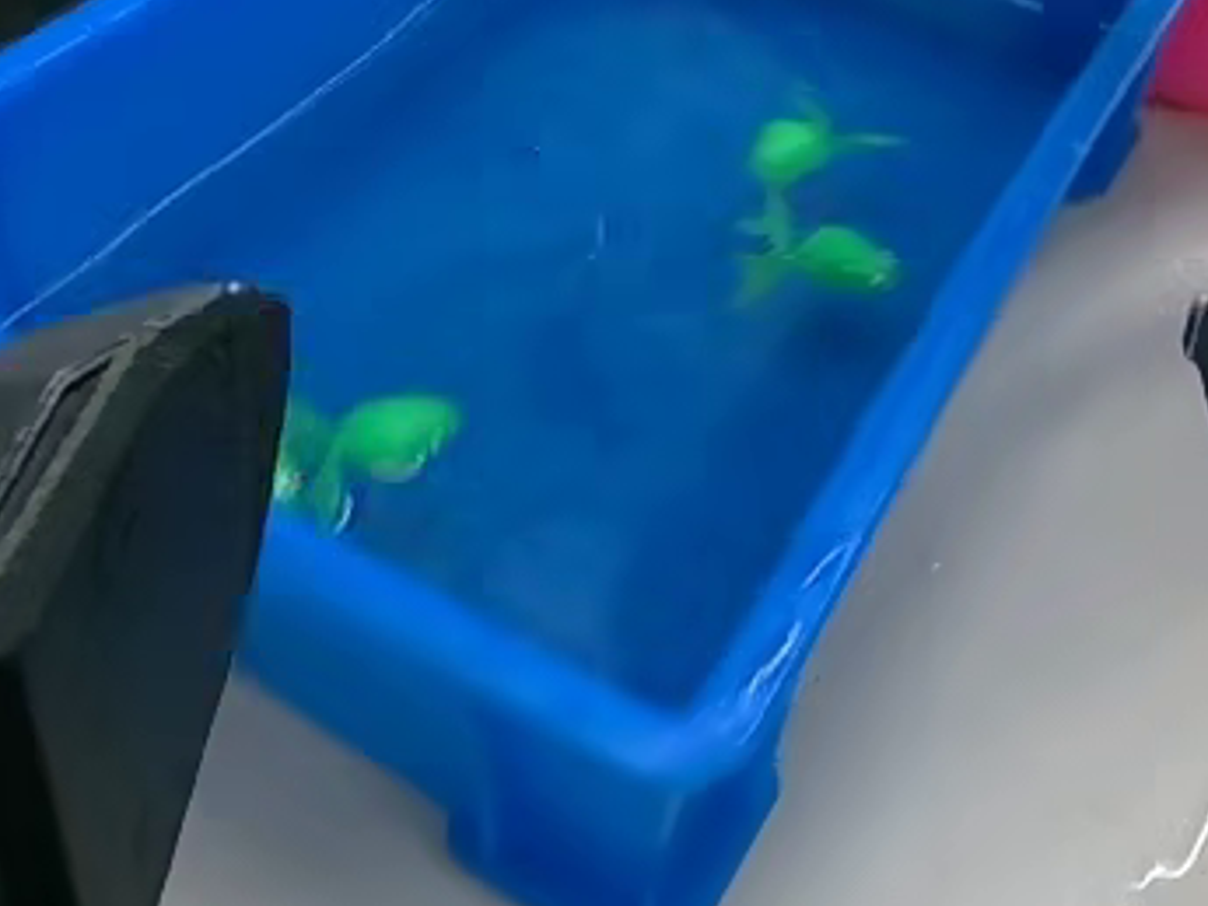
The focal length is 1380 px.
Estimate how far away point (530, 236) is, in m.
0.33
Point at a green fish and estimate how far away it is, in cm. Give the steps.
Location: (835, 257)
Edge pixels: (744, 260), (898, 260)
Span in pixels = 898 − 744 = 154 px
True span ≈ 3.7 cm
Distance from the camera = focal length × true span ÷ span in pixels = 1380 × 3.7 ÷ 154 = 33.2 cm
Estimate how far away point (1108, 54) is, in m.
0.28
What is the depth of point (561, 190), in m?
0.34
